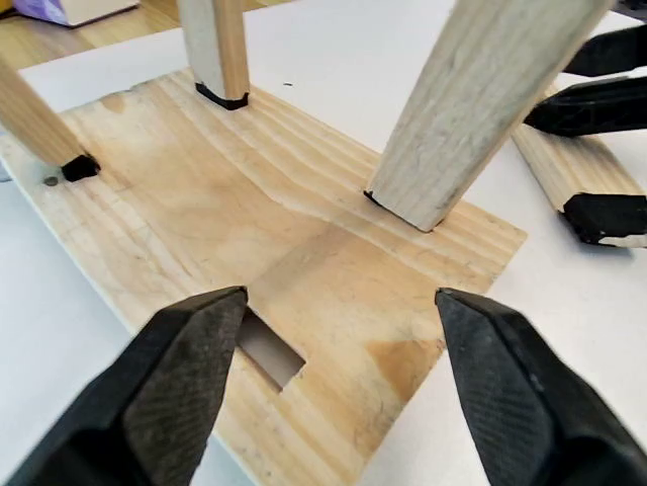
Looking at this photo, what's the depth of pixel <251, 371>? Tell me briefly. I'd say 10.0 cm.
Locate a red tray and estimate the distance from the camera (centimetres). There isn't a red tray in this view.
